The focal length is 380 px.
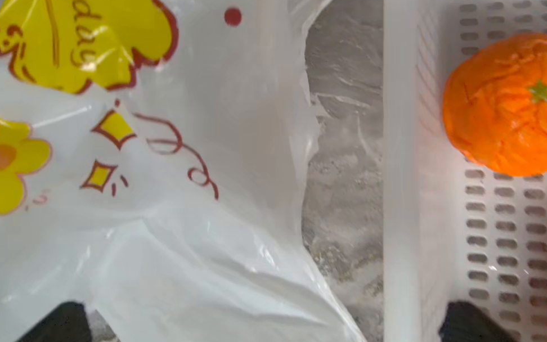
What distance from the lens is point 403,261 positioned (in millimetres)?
169

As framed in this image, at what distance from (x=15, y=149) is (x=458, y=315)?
16.3cm

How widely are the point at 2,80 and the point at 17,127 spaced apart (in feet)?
0.06

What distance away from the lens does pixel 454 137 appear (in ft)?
0.70

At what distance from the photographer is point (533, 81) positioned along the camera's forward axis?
17.3 centimetres

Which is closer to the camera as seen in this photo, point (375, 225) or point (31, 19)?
point (31, 19)

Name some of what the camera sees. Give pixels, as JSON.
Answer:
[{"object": "basket", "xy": [402, 145]}, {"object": "crumpled bag", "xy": [62, 203]}]

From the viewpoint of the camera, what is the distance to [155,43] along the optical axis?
0.461ft

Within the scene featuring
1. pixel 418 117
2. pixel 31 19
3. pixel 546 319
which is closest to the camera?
pixel 31 19

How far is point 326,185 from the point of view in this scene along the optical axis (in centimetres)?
27.3

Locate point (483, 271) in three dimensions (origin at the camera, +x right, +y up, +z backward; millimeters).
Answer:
(129, -56, -247)

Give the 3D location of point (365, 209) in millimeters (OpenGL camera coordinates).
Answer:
(62, -23, -266)

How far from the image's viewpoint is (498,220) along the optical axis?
0.24 metres

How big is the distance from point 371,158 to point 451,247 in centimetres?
7.1

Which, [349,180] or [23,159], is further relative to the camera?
[349,180]

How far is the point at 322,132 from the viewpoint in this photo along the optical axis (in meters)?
0.27

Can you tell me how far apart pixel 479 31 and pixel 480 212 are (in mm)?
112

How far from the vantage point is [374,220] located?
264 millimetres
